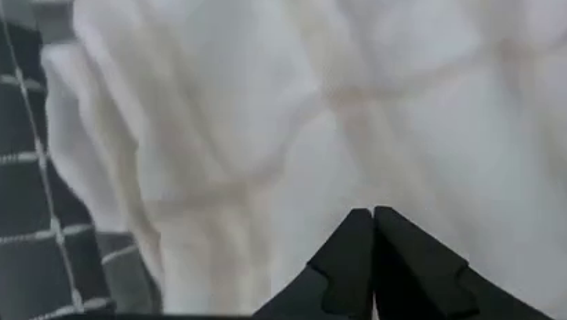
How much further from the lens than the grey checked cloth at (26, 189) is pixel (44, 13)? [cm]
3cm.
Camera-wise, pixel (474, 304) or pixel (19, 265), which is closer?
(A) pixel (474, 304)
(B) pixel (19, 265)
(A)
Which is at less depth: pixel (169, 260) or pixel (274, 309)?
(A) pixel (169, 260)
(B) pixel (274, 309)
(B)
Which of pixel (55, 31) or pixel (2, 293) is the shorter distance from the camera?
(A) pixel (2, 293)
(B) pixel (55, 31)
(A)
